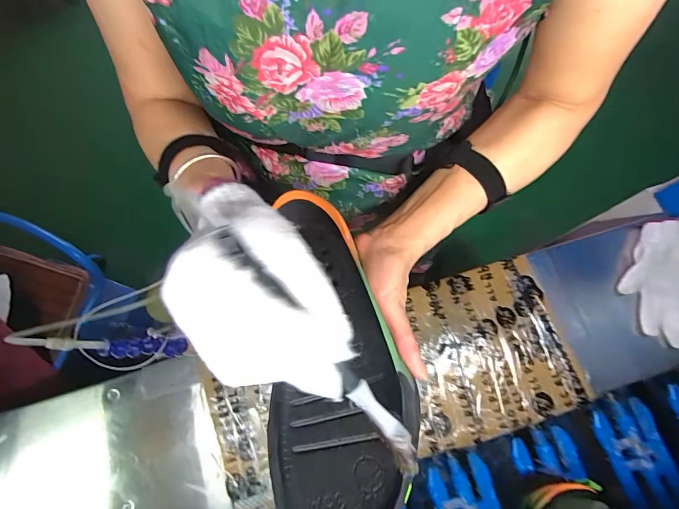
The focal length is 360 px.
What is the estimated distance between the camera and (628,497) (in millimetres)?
592

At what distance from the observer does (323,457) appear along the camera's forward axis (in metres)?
0.233

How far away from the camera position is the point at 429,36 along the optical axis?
7.68 inches

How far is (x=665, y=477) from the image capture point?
0.588 m

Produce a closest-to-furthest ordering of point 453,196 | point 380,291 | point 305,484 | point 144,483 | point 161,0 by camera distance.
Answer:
point 161,0 → point 305,484 → point 380,291 → point 453,196 → point 144,483

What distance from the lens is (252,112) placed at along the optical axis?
24.1 centimetres

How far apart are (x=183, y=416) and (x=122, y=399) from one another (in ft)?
0.340

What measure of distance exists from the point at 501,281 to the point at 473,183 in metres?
0.350

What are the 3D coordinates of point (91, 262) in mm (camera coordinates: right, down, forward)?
(-573, 20, 805)

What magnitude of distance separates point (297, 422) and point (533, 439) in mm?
505

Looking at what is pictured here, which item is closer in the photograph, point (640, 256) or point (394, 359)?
point (394, 359)

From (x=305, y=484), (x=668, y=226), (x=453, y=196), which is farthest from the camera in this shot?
(x=668, y=226)

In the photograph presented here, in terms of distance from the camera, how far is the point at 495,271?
25.02 inches

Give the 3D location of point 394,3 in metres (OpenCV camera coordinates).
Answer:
(0.027, -0.123, 0.178)

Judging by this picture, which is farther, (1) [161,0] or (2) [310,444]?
(2) [310,444]

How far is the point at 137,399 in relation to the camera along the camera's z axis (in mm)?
549

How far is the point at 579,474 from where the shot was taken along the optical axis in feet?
1.883

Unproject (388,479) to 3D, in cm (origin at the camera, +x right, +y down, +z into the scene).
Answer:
(2.8, 13.1, 21.7)

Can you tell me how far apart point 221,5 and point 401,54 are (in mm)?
99

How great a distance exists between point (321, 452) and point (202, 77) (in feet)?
0.830

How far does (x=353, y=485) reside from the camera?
8.65 inches

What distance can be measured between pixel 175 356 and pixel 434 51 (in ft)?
1.733

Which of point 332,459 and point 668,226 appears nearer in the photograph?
point 332,459
